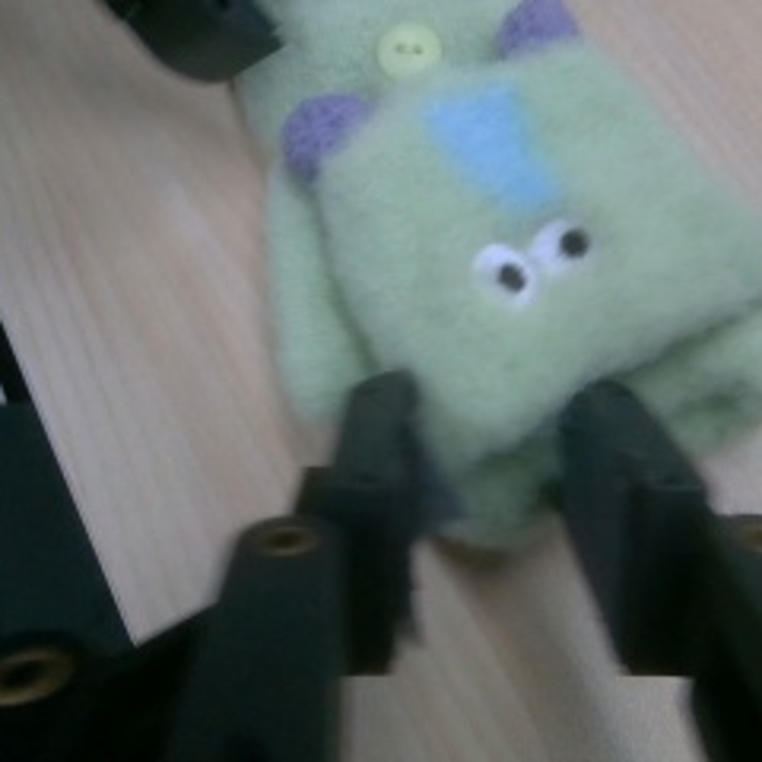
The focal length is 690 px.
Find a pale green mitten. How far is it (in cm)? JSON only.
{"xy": [519, 252], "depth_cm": 8.9}
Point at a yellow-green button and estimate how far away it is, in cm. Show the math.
Position in the image: (411, 42)
Opposite edges: (379, 50), (439, 50)
Span in the image = 439 - 379 = 60 px
Actual span ≈ 1.1 cm
Depth = focal length * actual span / span in the image = 690 * 1.1 / 60 = 12.7 cm
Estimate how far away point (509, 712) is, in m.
0.111
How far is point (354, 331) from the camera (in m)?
0.099
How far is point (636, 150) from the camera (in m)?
0.105
